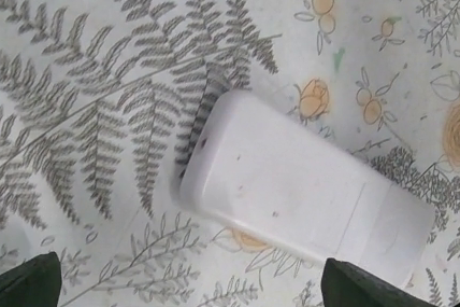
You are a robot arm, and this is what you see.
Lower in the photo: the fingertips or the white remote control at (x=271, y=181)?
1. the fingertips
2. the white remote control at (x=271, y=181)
1
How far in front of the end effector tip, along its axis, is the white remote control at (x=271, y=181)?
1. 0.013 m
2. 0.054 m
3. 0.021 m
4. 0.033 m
2
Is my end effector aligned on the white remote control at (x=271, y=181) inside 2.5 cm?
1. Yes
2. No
2
